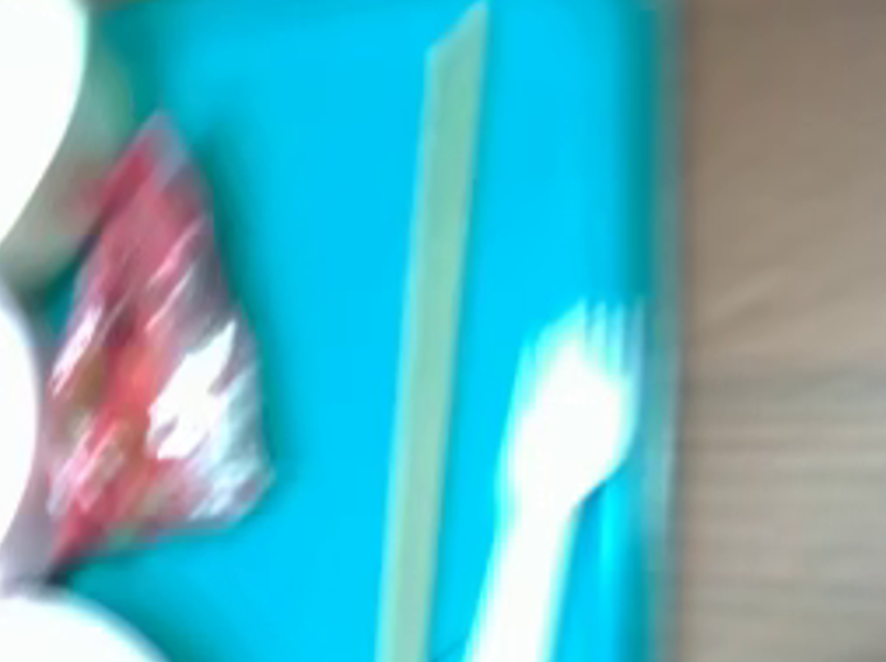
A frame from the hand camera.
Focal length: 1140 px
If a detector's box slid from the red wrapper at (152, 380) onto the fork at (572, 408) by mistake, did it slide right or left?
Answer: Right
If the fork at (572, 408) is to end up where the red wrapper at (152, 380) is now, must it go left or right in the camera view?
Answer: Left
